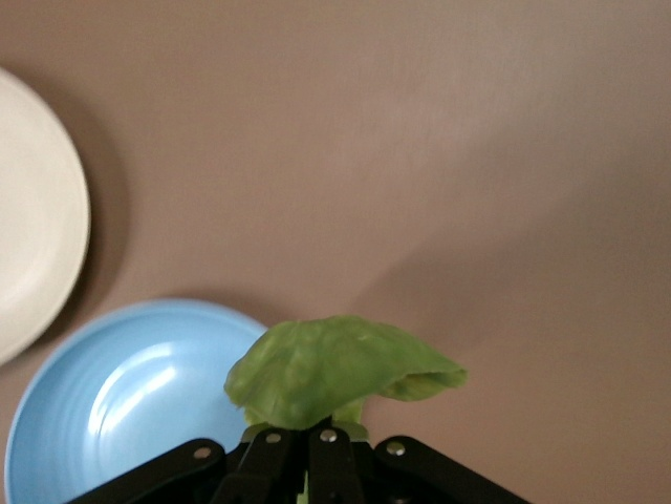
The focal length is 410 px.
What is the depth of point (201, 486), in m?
0.10
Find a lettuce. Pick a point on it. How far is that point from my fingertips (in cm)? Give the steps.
Where the fingertips would meet: pixel (311, 401), depth ≈ 16.4 cm
Lettuce: pixel (336, 370), depth ≈ 14.5 cm
Ahead = object depth - fingertip depth = 14.5 - 16.4 = -1.9 cm
Right of the fingertips ≈ 1.0 cm
Down from the fingertips ≈ -1.8 cm
Straight-line distance = sqrt(ahead^2 + right^2 + down^2) = sqrt((-1.9)^2 + 1.0^2 + (-1.8)^2) = 2.8 cm
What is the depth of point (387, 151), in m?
0.27
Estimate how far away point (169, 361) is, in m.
0.25
